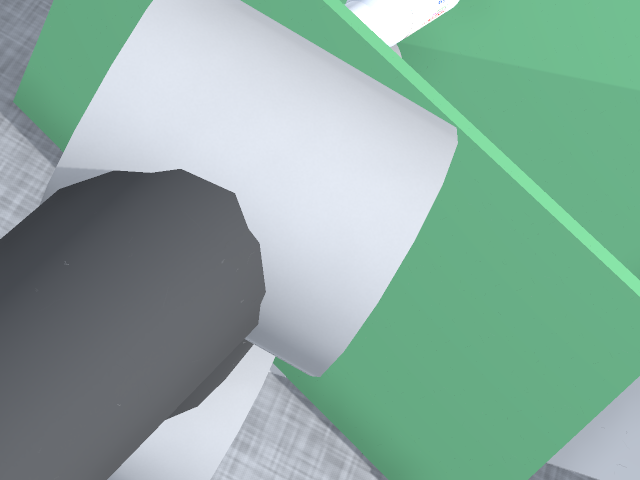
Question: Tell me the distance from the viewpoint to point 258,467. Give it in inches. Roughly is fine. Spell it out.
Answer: thirty-one inches

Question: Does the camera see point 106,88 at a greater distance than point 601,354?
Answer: no

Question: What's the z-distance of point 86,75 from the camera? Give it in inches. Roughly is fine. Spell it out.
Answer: thirty-three inches

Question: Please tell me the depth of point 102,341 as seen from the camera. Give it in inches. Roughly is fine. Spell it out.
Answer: fourteen inches

